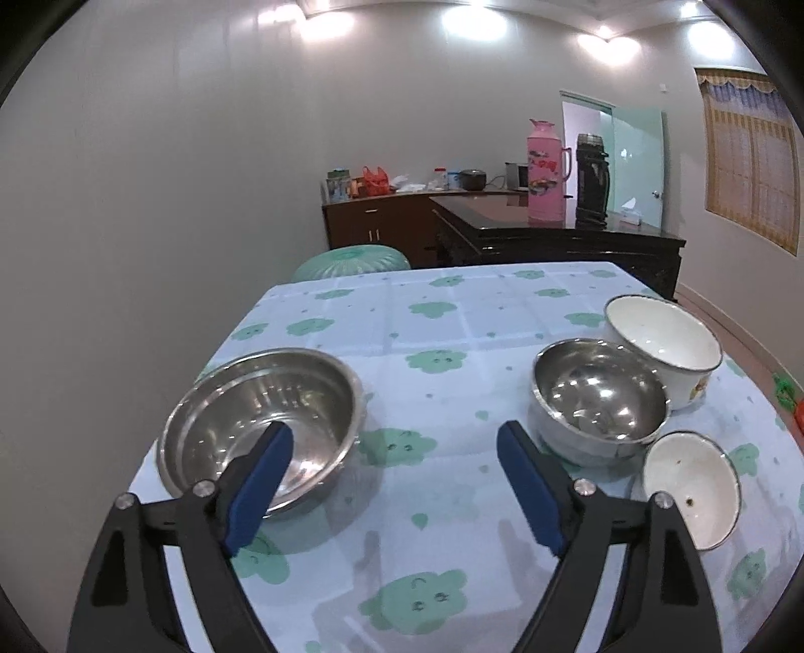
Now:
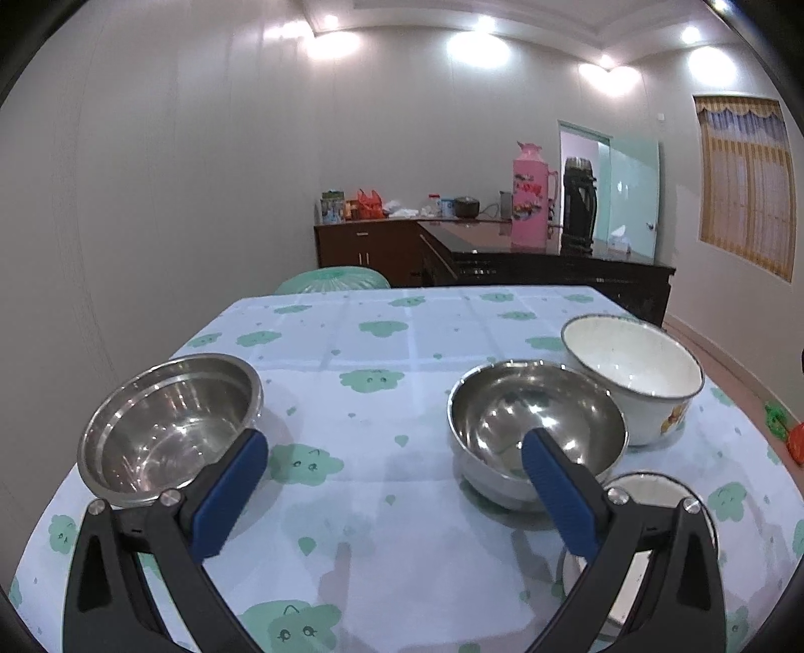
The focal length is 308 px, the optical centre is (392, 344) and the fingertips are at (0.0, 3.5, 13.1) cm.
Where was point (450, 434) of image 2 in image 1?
[531, 406]
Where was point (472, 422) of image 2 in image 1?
[546, 395]
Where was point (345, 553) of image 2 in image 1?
[458, 522]
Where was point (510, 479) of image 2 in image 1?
[595, 440]
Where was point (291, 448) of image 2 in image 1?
[380, 433]
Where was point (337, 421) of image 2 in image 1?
[418, 402]
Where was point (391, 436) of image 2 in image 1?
[472, 412]
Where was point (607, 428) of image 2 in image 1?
[654, 397]
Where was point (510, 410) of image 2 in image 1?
[574, 383]
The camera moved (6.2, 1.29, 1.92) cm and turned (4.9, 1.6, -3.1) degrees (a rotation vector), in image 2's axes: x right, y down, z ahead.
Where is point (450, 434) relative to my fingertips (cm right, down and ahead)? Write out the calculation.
In image 1: (531, 406)
Lens distortion: too large to triangulate
Depth: about 24.7 cm
Right of the camera: about 4.8 cm
Down from the camera: about 7.5 cm
From the fingertips = (right, down, depth) - fingertips = (4.8, 7.5, 24.7) - (0.0, 3.5, 13.1) = (4.8, 4.0, 11.6) cm
Between the fingers? no
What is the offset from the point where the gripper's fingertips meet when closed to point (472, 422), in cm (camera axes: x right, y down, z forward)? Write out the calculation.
In image 1: (546, 395)
Lens distortion: too large to triangulate
Depth: about 20.8 cm
Right of the camera: about 5.6 cm
Down from the camera: about 5.6 cm
From the fingertips = (right, down, depth) - fingertips = (5.6, 5.6, 20.8) - (0.0, 3.5, 13.1) = (5.6, 2.1, 7.7) cm
Between the fingers? no
